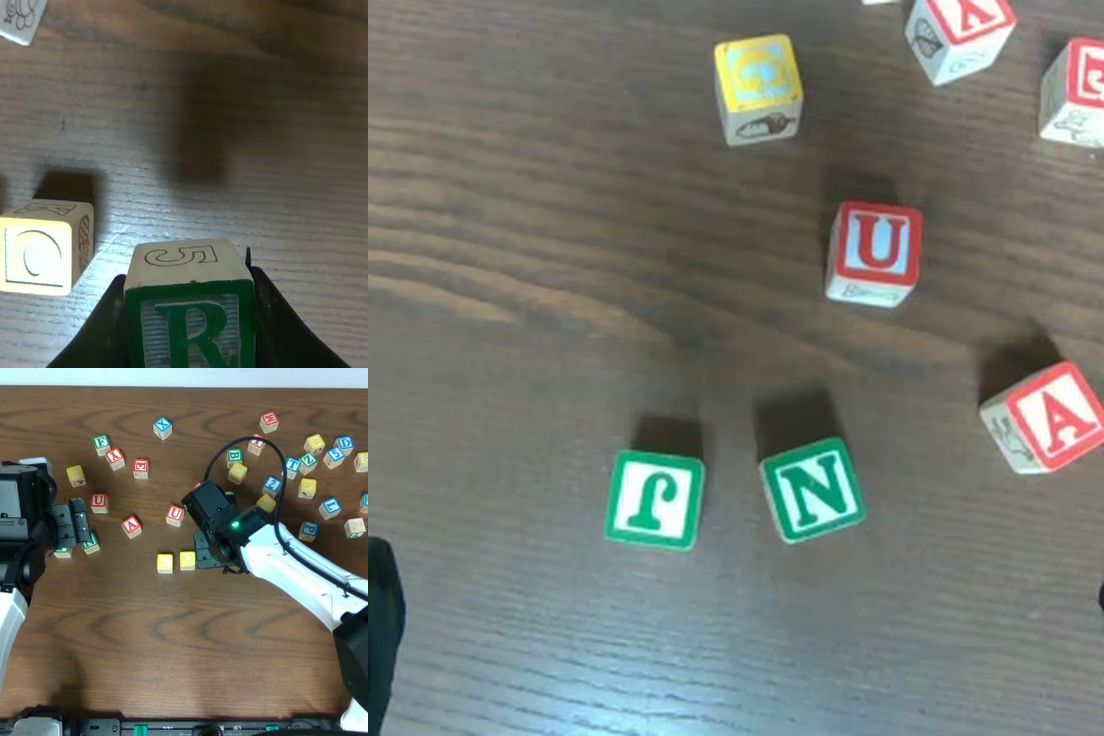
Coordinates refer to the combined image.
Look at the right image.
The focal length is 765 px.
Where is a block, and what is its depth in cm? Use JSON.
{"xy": [1046, 413], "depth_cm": 26.5}
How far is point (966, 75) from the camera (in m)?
0.33
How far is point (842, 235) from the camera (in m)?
0.28
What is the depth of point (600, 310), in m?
0.30
